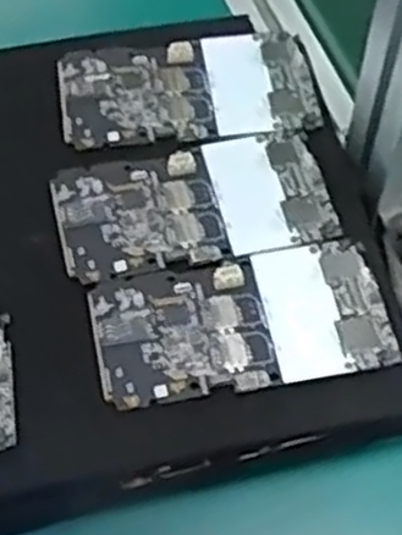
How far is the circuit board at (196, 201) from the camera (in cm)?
43.2
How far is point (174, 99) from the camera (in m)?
0.460
